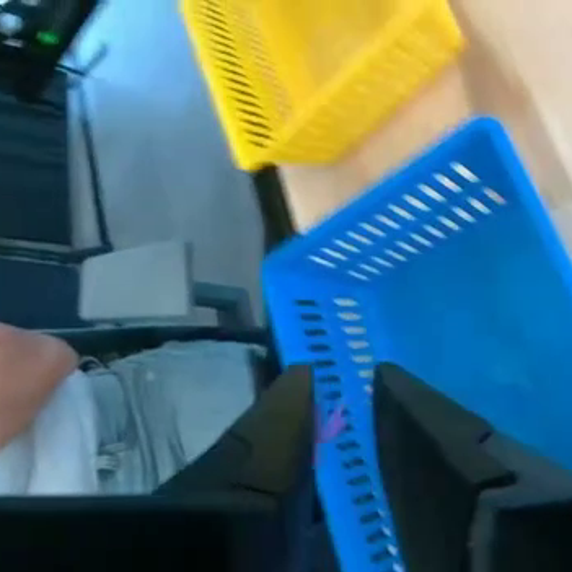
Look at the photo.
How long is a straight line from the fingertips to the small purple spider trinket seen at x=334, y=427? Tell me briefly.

It measures 10.4 cm.

